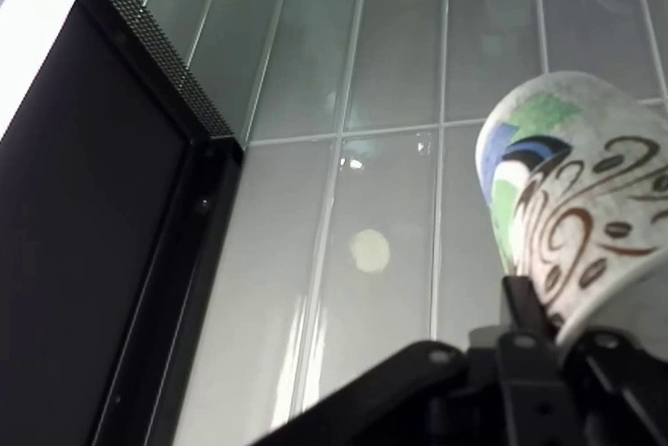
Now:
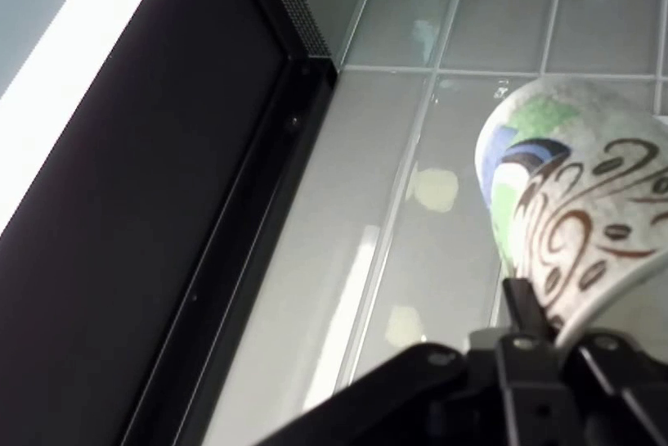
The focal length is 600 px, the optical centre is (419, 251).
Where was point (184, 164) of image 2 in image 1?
[89, 264]
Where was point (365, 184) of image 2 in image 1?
[286, 255]
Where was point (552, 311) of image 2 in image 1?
moved
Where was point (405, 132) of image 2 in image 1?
[320, 198]
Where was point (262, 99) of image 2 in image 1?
[167, 186]
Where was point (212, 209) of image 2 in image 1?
[127, 305]
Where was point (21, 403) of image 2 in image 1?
out of view
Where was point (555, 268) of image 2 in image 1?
moved
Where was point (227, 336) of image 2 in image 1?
[159, 437]
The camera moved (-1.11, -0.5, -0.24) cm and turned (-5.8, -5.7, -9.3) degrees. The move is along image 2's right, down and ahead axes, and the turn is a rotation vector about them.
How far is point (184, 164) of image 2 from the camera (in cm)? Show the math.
In image 1: (89, 264)
Lens distortion: small
Without the rotation = (89, 264) rotated by (5.8, 5.7, 9.3) degrees = (168, 157)
Disparity in x = 168 - 184 = -16 px
Pixels from centre = 168 - 419 = -251 px
Depth = (focal length * move right - pixels from centre * move ahead) / disparity = (600 * (-1.11) - (-251) * (-0.24)) / (-16) = (-666 - 60.24) / (-16) = -726.24 / (-16) = 45.4 cm
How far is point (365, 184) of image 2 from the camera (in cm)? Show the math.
In image 1: (286, 255)
Lens distortion: small
Without the rotation = (286, 255) rotated by (5.8, 5.7, 9.3) degrees = (353, 178)
Disparity in x = 353 - 365 = -12 px
Pixels from centre = 353 - 419 = -66 px
Depth = (focal length * move right - pixels from centre * move ahead) / disparity = (600 * (-1.11) - (-66) * (-0.24)) / (-12) = (-666 - 15.84) / (-12) = -681.84 / (-12) = 56.8 cm
